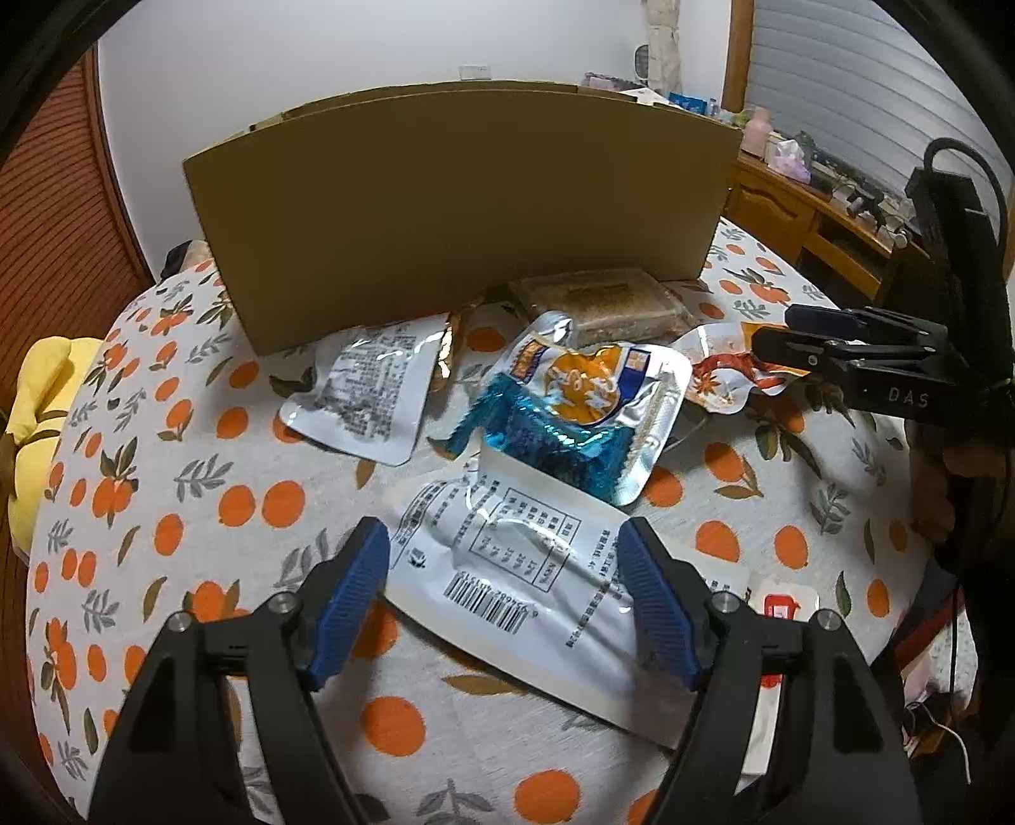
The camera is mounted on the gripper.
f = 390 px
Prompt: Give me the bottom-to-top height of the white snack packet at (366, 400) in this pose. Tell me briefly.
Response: It's 2.1 centimetres tall.

